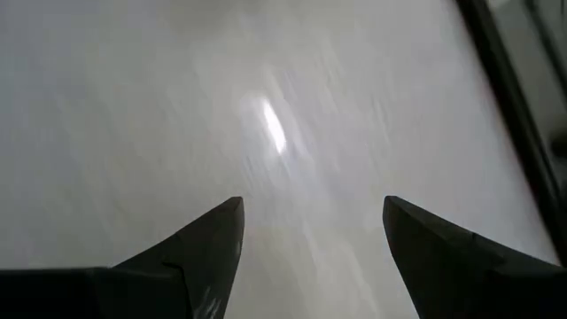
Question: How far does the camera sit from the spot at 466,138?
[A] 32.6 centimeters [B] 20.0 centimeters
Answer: [A] 32.6 centimeters

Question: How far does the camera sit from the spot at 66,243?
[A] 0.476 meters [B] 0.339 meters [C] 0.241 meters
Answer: [C] 0.241 meters

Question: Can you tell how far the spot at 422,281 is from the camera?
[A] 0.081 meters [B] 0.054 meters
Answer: [A] 0.081 meters

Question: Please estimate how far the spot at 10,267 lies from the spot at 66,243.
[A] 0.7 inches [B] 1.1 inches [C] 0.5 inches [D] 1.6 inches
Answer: [D] 1.6 inches

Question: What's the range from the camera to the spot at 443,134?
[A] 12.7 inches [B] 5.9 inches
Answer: [A] 12.7 inches

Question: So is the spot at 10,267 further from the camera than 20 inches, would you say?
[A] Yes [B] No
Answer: [B] No

